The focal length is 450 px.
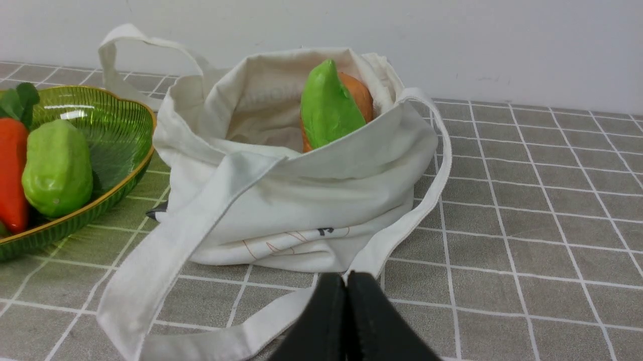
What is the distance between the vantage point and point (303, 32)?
54.5 cm

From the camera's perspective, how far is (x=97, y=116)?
1.519 ft

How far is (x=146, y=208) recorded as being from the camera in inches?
14.96

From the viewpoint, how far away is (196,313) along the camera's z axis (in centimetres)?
29.4

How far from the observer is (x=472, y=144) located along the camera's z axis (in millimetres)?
482

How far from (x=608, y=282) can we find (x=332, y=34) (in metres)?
0.38

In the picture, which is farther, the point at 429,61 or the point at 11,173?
the point at 429,61

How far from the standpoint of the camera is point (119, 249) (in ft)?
1.12

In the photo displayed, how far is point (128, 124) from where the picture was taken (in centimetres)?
45.0

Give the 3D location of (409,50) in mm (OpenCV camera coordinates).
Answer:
(92, -165, 542)

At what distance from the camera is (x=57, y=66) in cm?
61.5

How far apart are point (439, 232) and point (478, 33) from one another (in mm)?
274

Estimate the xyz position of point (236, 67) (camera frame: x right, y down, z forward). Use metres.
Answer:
(-0.079, -0.102, 0.384)

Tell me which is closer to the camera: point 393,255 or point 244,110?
point 393,255

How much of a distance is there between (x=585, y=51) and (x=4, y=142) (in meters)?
0.59

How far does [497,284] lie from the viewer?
324 mm

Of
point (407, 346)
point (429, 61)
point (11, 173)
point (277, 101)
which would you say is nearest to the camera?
point (407, 346)

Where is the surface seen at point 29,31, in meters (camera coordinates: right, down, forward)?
(-0.391, -0.205, 0.592)

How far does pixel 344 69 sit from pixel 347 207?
14.0cm

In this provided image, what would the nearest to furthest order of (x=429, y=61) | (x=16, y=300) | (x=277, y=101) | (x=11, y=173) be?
(x=16, y=300)
(x=11, y=173)
(x=277, y=101)
(x=429, y=61)

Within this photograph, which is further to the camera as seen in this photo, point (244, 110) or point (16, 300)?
point (244, 110)

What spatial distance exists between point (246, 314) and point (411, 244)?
0.14 metres

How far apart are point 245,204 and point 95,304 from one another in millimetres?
116
